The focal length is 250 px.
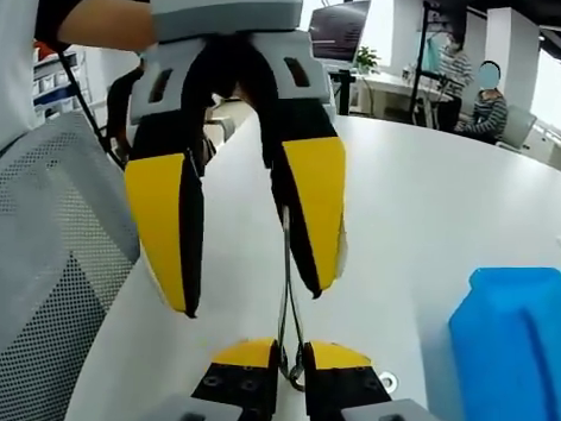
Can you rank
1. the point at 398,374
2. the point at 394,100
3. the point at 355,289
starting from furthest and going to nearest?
the point at 394,100, the point at 355,289, the point at 398,374

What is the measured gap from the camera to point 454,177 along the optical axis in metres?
0.343

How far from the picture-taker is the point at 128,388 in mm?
112

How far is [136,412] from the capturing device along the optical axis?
0.324ft

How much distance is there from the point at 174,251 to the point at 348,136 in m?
0.471

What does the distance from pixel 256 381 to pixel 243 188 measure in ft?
0.843

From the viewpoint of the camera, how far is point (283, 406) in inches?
4.42

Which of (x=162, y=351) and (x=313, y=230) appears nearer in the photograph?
(x=313, y=230)

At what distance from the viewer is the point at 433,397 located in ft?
0.338

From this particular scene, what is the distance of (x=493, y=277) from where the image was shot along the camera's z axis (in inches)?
4.73

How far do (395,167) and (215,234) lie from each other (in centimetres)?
28.7

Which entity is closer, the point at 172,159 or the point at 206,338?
the point at 172,159

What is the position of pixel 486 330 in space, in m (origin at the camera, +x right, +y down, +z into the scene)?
(0.121, 0.068, 0.097)

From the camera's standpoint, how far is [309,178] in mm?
75

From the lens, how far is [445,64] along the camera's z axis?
126.1 cm

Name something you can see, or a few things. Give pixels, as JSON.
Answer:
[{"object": "small silver washer", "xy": [388, 383]}, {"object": "tweezers", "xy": [289, 282]}]

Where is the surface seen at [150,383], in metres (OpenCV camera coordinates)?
(-0.087, 0.109, 0.118)

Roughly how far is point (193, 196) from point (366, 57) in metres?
3.179
